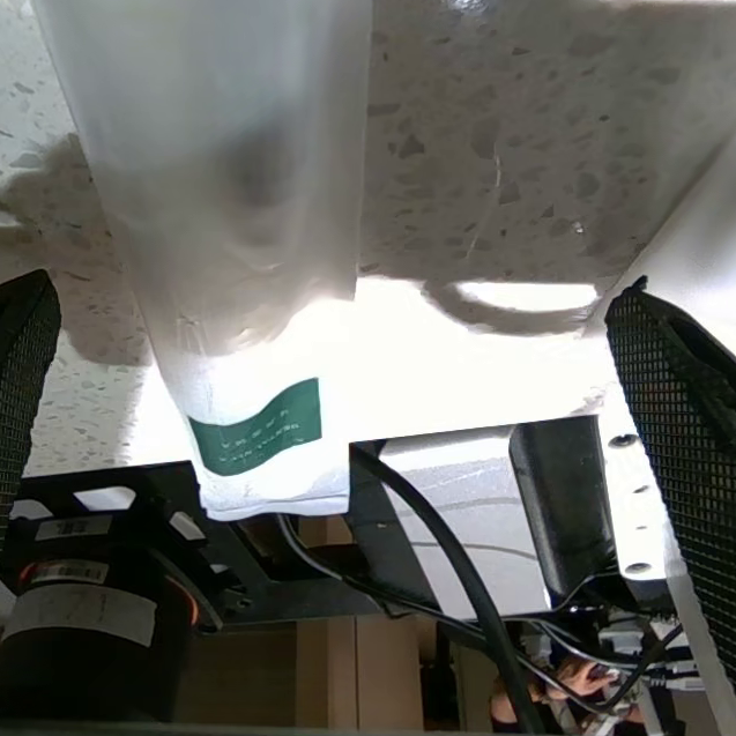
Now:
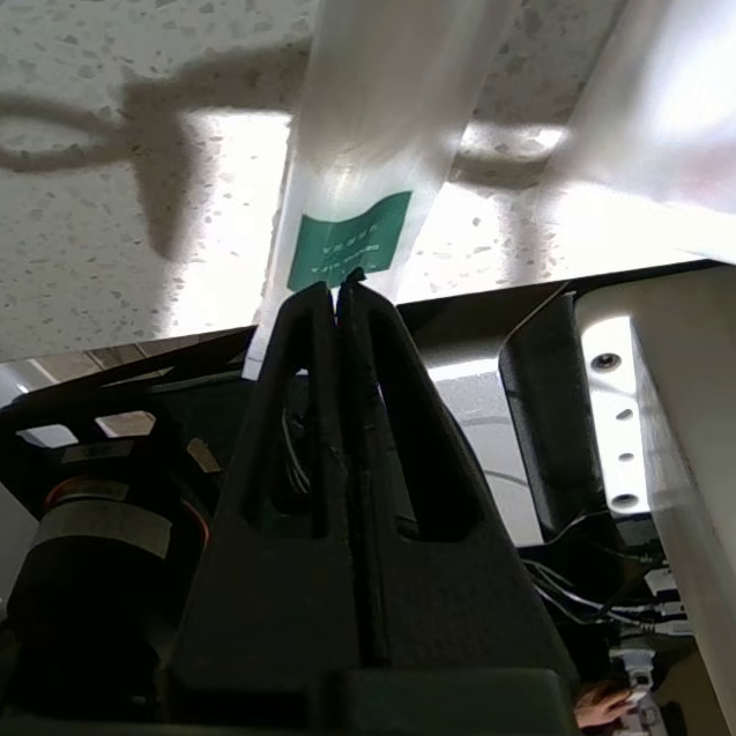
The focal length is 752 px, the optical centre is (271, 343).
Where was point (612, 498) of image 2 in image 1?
[626, 564]
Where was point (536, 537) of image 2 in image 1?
[544, 604]
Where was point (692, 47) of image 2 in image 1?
out of view
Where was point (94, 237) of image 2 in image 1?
[49, 383]
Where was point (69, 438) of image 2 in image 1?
[44, 512]
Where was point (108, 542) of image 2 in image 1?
[87, 632]
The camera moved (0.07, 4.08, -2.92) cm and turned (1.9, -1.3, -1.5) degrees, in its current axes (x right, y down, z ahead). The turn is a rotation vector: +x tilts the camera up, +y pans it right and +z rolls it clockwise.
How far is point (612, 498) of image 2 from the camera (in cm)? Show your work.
In image 1: (626, 564)
Lens distortion: small
With the camera's turn undone = (626, 564) rotated by (-1.9, 1.3, 1.5) degrees = (645, 604)
Disparity in y = 604 - 498 = 106 px
Pixels from centre = 604 - 343 = 261 px
Depth = (focal length * move down - pixels from centre * move ahead) / disparity = (752 * 4.08 - 261 * (-2.92)) / 106 = (3068.16 - (-762.12)) / 106 = 3830.28 / 106 = 36.1 cm
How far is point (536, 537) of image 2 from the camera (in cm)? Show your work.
In image 1: (544, 604)
Lens distortion: small
With the camera's turn undone = (544, 604) rotated by (-1.9, 1.3, 1.5) degrees = (560, 642)
Disparity in y = 642 - 537 = 105 px
Pixels from centre = 642 - 343 = 299 px
Depth = (focal length * move down - pixels from centre * move ahead) / disparity = (752 * 4.08 - 299 * (-2.92)) / 105 = (3068.16 - (-873.08)) / 105 = 3941.24 / 105 = 37.5 cm
